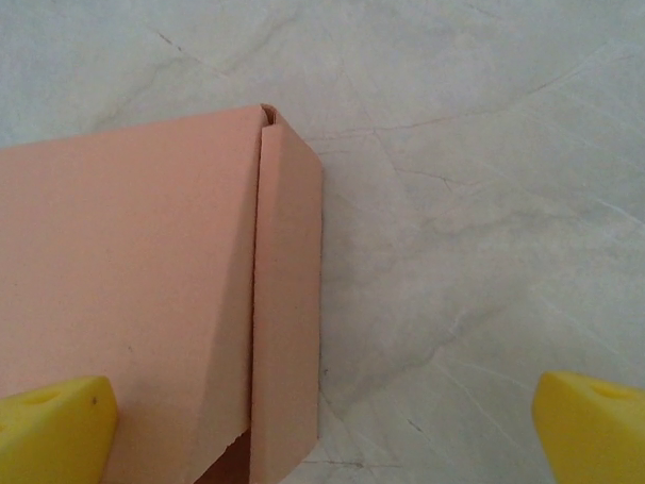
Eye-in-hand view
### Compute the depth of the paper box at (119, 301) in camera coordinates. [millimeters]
roughly 112 mm

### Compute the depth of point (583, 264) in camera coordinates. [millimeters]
roughly 127 mm

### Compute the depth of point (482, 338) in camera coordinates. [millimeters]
roughly 133 mm

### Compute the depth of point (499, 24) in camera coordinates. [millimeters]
roughly 146 mm

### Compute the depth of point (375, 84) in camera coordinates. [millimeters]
roughly 158 mm

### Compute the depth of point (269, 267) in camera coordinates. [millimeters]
roughly 114 mm

